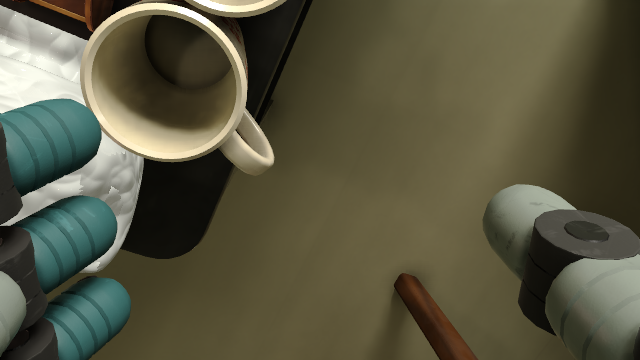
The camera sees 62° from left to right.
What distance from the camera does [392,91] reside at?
0.896 m

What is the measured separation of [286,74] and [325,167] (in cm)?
18.2

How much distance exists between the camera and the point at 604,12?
0.873 meters

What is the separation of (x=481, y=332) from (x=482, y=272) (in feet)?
0.527

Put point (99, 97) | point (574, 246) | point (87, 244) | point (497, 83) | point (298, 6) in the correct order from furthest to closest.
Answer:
1. point (497, 83)
2. point (298, 6)
3. point (99, 97)
4. point (87, 244)
5. point (574, 246)

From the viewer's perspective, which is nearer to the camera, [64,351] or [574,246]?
[574,246]

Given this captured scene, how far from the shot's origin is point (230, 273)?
1022 mm

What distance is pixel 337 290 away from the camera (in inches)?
41.92

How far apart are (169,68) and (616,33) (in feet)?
2.714

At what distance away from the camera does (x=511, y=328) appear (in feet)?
3.790

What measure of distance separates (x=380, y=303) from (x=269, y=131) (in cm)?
43.9

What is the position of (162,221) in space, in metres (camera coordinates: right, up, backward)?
(-0.119, -0.031, -0.399)

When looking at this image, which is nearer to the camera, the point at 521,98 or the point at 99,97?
the point at 99,97

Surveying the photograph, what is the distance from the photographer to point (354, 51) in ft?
2.822

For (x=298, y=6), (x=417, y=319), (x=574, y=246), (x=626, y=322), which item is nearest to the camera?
(x=626, y=322)

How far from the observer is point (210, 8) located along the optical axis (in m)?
0.236

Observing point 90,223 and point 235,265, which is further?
point 235,265

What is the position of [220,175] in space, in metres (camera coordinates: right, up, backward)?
(-0.073, 0.003, -0.388)

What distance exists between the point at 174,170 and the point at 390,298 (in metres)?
0.788

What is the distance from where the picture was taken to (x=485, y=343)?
1.167 m

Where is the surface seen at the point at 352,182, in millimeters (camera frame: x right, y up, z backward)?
(59, -5, -963)

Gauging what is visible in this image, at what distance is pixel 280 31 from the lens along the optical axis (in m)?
0.347

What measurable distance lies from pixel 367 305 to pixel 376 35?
1.789 ft
